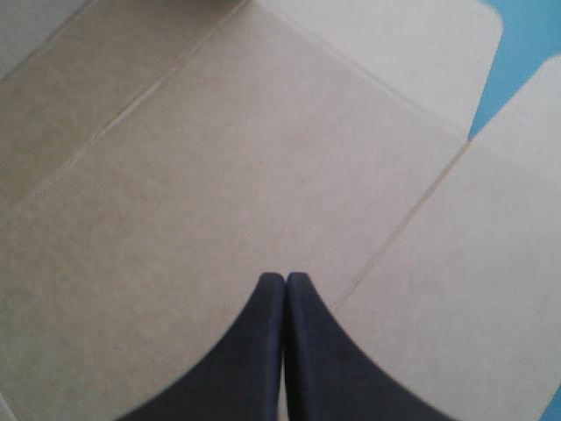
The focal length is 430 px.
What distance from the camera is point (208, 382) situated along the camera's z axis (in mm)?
69

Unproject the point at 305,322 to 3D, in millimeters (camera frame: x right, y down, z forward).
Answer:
(5, 28, 91)

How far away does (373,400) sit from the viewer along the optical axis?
0.064 meters

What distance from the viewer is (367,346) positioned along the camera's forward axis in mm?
237

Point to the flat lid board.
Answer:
(220, 175)

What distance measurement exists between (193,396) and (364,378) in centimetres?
2.7

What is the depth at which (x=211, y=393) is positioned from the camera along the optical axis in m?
0.066

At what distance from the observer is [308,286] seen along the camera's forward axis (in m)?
0.107

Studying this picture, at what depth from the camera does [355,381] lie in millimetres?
70

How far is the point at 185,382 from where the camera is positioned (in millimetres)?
70

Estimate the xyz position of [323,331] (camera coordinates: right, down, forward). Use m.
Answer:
(0.009, 0.028, 0.088)

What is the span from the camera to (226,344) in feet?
0.271

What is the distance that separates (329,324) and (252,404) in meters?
0.032
